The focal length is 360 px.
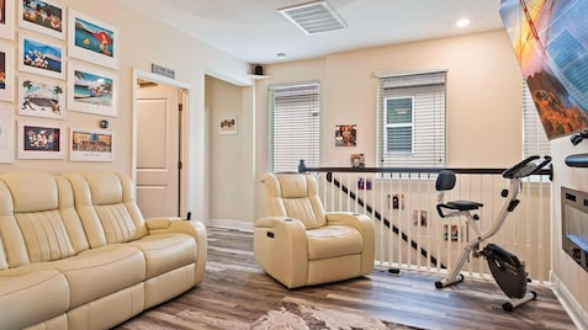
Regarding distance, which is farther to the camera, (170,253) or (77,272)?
(170,253)

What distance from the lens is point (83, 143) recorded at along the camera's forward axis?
10.8ft

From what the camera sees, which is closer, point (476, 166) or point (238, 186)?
point (476, 166)

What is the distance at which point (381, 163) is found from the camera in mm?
5176

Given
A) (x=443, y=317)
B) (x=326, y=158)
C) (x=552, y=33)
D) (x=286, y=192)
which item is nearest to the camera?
(x=552, y=33)

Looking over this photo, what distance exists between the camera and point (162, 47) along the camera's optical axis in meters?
4.12

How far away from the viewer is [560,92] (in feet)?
7.34

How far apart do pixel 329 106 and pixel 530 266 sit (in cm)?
316

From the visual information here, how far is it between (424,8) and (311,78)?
2223 millimetres

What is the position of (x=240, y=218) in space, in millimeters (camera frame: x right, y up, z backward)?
(-924, -915, -6204)

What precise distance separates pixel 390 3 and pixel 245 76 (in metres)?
2.76

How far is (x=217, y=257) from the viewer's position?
14.3 ft

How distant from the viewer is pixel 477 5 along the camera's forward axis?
3767mm

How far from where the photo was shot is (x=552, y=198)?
3480 millimetres

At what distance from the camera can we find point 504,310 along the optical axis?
2.97 m

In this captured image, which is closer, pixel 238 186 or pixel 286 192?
pixel 286 192

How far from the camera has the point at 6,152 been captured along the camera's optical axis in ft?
8.90

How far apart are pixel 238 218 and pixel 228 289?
2.96 metres

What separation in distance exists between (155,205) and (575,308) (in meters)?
4.41

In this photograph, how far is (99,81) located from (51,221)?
4.69ft

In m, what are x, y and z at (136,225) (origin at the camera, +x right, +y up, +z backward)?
(-1.48, -0.57, -3.33)

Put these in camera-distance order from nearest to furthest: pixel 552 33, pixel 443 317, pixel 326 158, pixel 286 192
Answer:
1. pixel 552 33
2. pixel 443 317
3. pixel 286 192
4. pixel 326 158

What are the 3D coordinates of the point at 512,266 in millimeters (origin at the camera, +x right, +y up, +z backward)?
(1720, -804, -2993)
